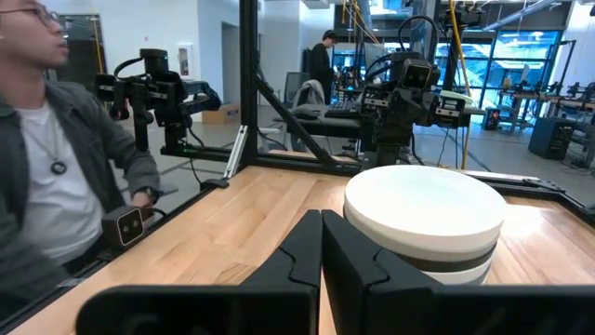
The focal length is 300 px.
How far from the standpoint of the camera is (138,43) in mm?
4830

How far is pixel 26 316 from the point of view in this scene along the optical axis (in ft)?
0.98

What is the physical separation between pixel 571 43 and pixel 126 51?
673.9 centimetres

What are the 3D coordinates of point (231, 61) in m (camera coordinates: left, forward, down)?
(1.169, 5.539, -1.990)

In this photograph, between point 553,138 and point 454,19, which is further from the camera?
point 553,138

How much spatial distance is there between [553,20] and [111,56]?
6932 millimetres

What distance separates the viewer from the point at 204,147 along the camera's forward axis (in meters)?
0.91

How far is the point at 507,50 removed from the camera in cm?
473.7

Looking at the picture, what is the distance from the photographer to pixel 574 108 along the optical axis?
164.58 inches

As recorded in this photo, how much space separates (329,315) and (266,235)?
17.9 cm

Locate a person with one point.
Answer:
[46,159]

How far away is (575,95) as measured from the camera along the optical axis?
4.18m

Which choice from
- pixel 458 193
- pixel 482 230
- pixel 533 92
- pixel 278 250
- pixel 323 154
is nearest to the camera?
pixel 278 250

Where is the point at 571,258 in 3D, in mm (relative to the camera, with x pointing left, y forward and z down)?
(-429, 464, 137)

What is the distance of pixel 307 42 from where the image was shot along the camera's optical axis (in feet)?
17.48

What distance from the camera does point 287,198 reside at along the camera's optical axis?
2.033 feet

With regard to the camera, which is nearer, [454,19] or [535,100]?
[454,19]

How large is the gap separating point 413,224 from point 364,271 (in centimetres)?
23.3
